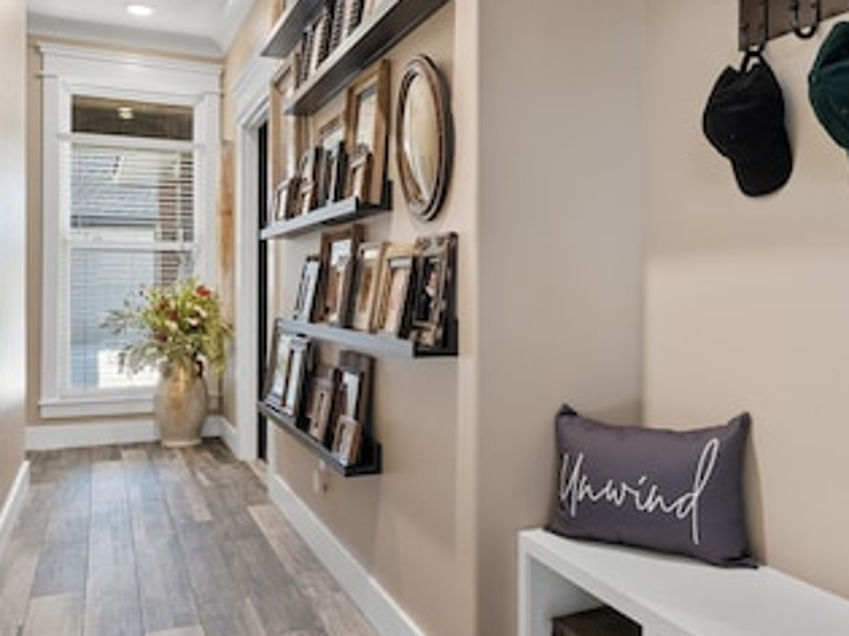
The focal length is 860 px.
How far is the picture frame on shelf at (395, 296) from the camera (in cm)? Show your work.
Opposite edges: (402, 245), (391, 337)
Real span ~ 25.3 cm
Span in pixels = sqrt((402 - 391)**2 + (337 - 245)**2) = 93 px
Distance = focal length * real span / span in pixels = 860 * 25.3 / 93 = 234.0 cm
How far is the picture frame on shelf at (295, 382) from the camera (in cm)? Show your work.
Opposite edges: (303, 337), (289, 417)
Real span ~ 32.0 cm
Span in pixels = sqrt((303 - 289)**2 + (417 - 337)**2) = 81 px
Distance = focal length * real span / span in pixels = 860 * 32.0 / 81 = 339.8 cm
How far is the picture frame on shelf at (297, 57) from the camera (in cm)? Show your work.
Opposite edges: (299, 34), (299, 86)
Real span ~ 21.5 cm
Span in pixels = 86 - 34 = 52 px
Distance = focal length * real span / span in pixels = 860 * 21.5 / 52 = 355.6 cm
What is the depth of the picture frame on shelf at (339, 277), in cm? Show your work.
Opposite edges: (351, 226), (336, 326)
Real span ~ 34.8 cm
Span in pixels = sqrt((351 - 336)**2 + (326 - 226)**2) = 101 px
Distance = focal length * real span / span in pixels = 860 * 34.8 / 101 = 296.3 cm
